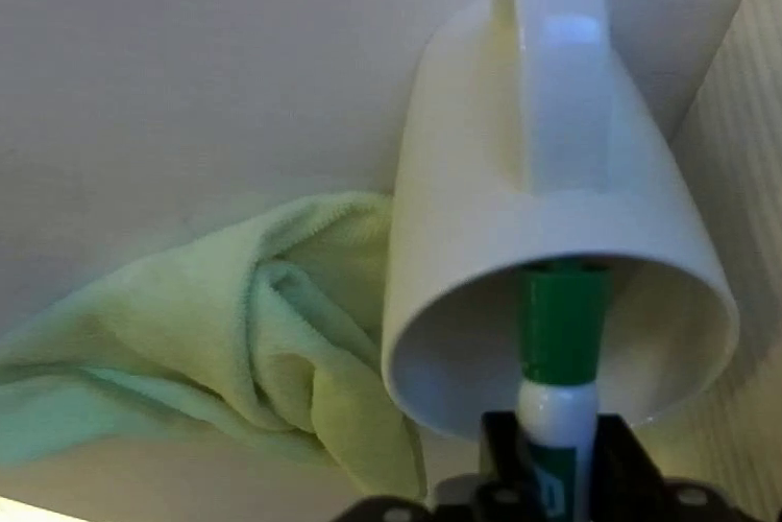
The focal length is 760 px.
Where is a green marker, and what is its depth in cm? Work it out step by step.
Pixel: (564, 291)
Edge pixels: (517, 409), (597, 415)
Apparent size = sqrt((597 - 517)**2 + (415 - 409)**2) = 80 px
Physical size ~ 1.6 cm
Distance = focal length * physical size / apparent size = 760 * 1.6 / 80 = 15.2 cm
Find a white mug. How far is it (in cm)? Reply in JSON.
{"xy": [536, 179], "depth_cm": 15.8}
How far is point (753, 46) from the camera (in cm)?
20.4
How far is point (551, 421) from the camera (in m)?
0.155
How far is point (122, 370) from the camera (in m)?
0.361
